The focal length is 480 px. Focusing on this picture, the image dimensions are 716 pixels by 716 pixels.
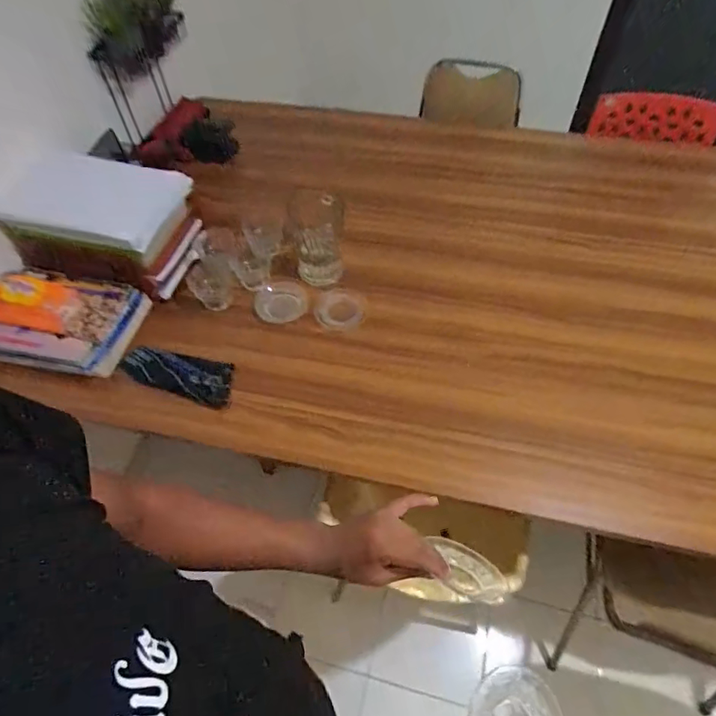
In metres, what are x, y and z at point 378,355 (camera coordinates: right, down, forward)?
(0.046, -0.006, 1.074)

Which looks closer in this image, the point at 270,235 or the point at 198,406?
the point at 198,406

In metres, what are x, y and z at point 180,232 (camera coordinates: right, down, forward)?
(-0.461, -0.325, 1.252)

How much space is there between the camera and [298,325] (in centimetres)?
113.3

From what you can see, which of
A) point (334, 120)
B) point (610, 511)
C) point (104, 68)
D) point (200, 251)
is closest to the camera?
point (610, 511)

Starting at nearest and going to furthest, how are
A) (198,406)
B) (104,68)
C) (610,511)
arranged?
(610,511), (198,406), (104,68)

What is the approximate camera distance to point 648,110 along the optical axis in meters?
1.697

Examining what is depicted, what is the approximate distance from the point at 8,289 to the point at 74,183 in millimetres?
478

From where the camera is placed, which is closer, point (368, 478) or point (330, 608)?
point (368, 478)

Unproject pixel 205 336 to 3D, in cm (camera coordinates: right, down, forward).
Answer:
(-35.8, -5.0, 113.5)

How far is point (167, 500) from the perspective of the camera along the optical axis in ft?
1.650

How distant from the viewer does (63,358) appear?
3.411 feet

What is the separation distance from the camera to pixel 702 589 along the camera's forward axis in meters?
1.093

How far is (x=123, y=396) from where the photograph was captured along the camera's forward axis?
1031 mm

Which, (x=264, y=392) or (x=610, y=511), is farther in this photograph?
(x=264, y=392)

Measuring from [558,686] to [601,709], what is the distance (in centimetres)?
12.1

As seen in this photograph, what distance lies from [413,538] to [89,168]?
4.290 feet

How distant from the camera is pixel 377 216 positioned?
135.2 centimetres

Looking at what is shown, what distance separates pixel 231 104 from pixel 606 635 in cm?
227.0

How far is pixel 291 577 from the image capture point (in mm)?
1620

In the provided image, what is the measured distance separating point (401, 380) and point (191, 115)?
4.175 ft

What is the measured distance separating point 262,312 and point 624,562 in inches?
41.22

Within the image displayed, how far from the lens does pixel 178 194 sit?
4.263ft
